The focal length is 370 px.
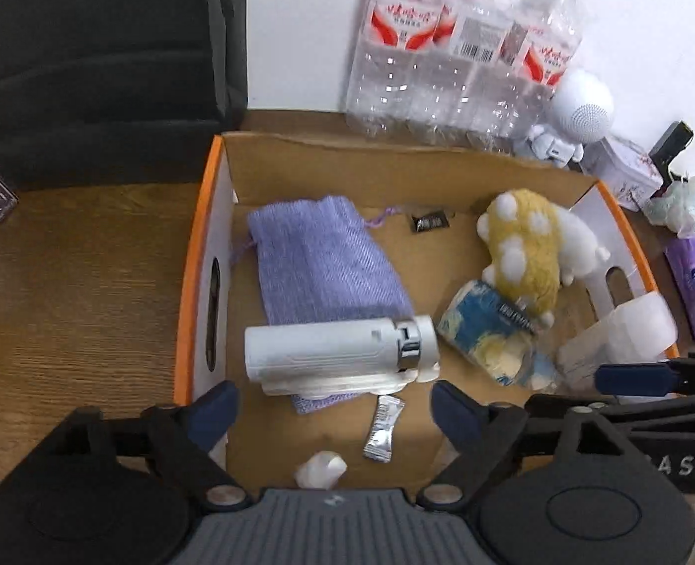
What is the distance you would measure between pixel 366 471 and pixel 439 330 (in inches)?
4.04

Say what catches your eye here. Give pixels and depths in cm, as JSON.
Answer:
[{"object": "cardboard box", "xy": [199, 280], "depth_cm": 17.5}, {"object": "purple drawstring pouch", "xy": [323, 265], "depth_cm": 24.8}, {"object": "translucent plastic tub", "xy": [626, 335], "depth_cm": 18.7}, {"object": "wooden table", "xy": [65, 285], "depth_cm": 22.5}, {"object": "small black sachet", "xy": [430, 220], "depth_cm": 29.3}, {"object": "small silver sachet", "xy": [382, 426], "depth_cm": 20.9}]

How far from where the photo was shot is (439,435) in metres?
0.214

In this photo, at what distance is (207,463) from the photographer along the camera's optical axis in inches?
2.65

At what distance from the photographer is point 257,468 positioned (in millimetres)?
190

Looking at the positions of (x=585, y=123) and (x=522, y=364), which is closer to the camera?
(x=522, y=364)

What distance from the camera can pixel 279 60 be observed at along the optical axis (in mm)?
315

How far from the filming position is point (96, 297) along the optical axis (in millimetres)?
226

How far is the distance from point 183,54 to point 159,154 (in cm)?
9.5

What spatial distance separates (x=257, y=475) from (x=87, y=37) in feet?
0.995

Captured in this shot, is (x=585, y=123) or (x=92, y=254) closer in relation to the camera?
(x=92, y=254)

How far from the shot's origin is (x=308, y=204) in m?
0.262

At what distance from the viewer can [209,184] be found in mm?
197

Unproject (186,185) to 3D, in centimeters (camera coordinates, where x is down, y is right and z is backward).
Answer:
(-8.3, -13.5, -28.6)

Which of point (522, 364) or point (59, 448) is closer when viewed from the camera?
point (59, 448)

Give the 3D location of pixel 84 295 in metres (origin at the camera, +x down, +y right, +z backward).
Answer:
(0.008, -0.193, -0.224)

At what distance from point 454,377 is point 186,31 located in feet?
0.931

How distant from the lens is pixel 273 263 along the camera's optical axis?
0.243 metres
